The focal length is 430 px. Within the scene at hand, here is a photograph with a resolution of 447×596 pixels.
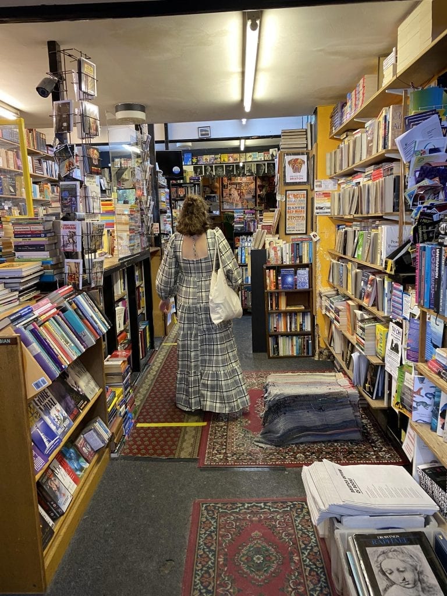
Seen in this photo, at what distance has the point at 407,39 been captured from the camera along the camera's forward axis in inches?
97.2

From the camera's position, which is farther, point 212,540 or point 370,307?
point 370,307

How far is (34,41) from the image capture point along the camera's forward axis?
2986 millimetres

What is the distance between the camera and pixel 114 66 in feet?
11.6

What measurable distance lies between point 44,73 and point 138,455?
10.8 ft

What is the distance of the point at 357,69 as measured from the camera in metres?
3.70

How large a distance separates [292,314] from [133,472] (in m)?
2.87

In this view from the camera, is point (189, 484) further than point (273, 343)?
No

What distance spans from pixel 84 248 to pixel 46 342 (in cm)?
81

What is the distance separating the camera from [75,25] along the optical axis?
2707 mm

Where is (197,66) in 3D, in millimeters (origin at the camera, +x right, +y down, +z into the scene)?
(-216, -1930, 3598)

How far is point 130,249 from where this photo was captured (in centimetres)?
434

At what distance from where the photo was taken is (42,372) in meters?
1.83

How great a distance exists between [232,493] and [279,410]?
0.82m

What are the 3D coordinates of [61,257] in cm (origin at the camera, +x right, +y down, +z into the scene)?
(-97, -24, 258)

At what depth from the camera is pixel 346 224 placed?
14.9ft

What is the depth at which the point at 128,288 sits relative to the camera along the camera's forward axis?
4594mm

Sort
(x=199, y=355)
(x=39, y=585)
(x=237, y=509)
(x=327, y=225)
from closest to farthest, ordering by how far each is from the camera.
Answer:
(x=39, y=585) < (x=237, y=509) < (x=199, y=355) < (x=327, y=225)

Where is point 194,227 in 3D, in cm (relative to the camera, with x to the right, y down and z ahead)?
(-22, -53, 328)

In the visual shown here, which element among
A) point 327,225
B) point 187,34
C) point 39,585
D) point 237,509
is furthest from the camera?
point 327,225

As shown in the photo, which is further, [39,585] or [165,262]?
[165,262]

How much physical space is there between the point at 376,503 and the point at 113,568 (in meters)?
1.24

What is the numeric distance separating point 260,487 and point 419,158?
2020 millimetres
